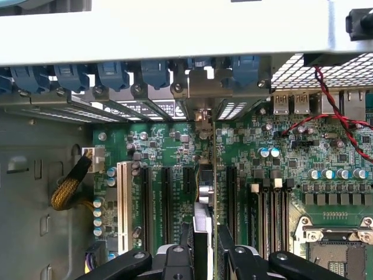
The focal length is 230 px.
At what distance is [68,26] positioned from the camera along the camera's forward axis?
0.249 feet

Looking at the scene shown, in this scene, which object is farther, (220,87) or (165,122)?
(165,122)

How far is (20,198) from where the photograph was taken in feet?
0.49

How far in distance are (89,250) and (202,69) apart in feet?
0.64

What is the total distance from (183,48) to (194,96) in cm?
4.4

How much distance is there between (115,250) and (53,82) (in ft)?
0.56

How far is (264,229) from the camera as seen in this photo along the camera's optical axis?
213 millimetres

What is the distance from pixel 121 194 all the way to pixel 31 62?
6.22 inches

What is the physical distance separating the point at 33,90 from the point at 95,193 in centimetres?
14.0

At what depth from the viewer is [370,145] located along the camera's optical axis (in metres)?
0.21

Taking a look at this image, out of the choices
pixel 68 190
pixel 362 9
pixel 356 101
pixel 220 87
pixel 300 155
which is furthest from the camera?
pixel 300 155

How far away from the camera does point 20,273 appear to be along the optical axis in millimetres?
147

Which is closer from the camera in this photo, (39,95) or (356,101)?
(39,95)

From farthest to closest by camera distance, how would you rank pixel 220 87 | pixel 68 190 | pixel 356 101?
pixel 356 101 > pixel 68 190 > pixel 220 87

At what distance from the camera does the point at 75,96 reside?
0.13 m

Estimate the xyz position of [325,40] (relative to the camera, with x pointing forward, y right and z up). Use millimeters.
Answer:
(71, 43, 31)

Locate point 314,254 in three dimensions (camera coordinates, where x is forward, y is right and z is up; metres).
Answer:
(0.212, 0.119, -0.107)

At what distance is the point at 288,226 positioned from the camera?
0.21 meters

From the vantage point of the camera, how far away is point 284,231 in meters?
0.21

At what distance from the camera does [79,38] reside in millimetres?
76

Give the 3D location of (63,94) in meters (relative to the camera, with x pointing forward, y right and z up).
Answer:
(0.121, -0.064, 0.024)

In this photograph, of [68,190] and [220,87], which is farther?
[68,190]

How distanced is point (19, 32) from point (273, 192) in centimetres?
20.7
